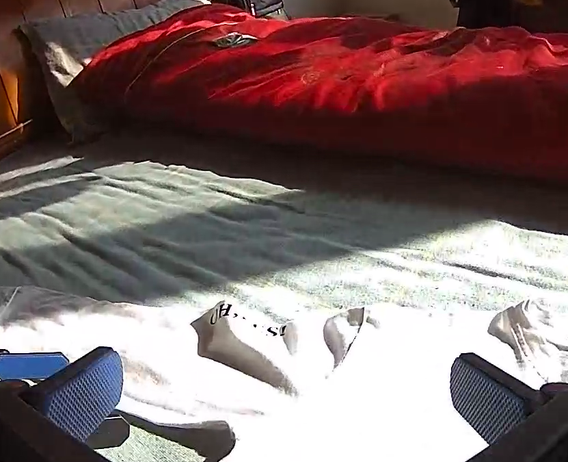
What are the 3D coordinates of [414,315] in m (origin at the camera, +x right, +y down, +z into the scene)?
(0.112, 0.073, 0.423)

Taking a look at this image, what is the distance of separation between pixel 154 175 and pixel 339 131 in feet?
1.053

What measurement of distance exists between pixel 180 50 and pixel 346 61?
40.2cm

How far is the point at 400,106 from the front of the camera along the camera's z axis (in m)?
0.673

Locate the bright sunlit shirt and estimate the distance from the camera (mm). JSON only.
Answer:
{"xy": [375, 396], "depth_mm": 353}

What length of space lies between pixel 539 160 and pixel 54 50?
1.162m

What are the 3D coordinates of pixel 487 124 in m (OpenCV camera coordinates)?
(0.255, -0.133, 0.595)

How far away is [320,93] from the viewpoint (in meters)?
0.774

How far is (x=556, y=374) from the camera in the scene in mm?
329

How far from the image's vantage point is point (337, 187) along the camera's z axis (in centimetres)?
67.9

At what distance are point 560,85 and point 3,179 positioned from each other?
3.622 ft

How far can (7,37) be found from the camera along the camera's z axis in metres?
1.156

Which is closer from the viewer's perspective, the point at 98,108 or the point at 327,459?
the point at 327,459

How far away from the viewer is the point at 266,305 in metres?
0.486

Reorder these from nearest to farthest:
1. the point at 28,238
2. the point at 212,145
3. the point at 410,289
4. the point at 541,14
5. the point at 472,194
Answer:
the point at 410,289, the point at 472,194, the point at 28,238, the point at 212,145, the point at 541,14

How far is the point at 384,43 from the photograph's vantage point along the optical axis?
3.212 feet

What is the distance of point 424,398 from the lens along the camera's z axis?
343 millimetres

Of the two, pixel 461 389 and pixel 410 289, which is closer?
pixel 461 389
